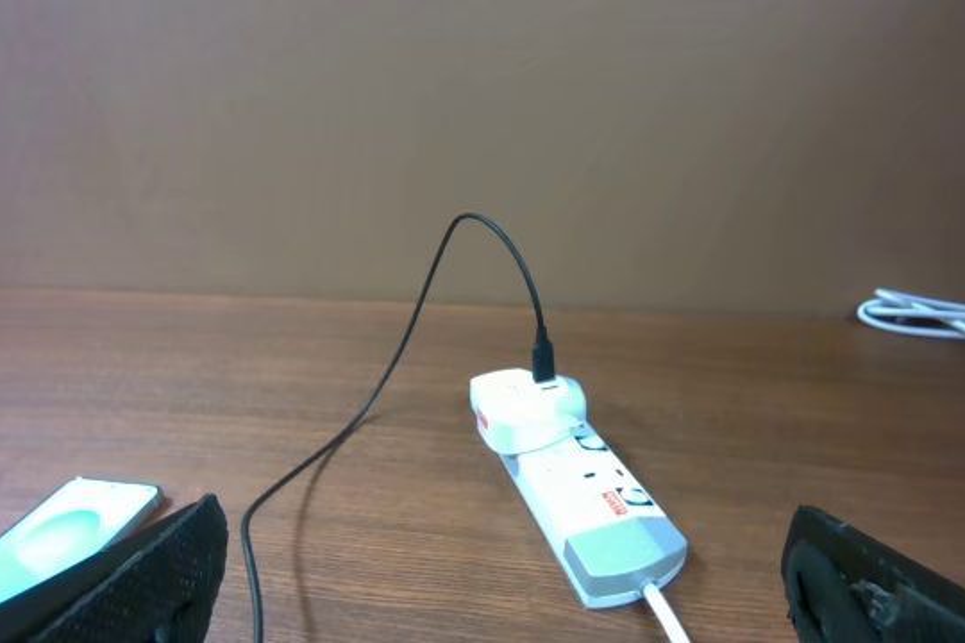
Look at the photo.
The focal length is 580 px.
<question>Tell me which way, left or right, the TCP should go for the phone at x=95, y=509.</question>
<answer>left</answer>
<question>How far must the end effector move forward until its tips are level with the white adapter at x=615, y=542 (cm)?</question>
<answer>roughly 15.8 cm</answer>
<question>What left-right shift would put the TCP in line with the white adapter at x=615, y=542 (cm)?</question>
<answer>right 5.7 cm</answer>
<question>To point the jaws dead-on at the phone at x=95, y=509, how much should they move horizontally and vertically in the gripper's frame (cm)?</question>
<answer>left 25.0 cm and down 17.9 cm</answer>
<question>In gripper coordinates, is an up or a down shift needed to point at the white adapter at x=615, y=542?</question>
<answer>down</answer>
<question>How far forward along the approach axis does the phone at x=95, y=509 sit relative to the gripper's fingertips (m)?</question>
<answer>roughly 0.195 m</answer>
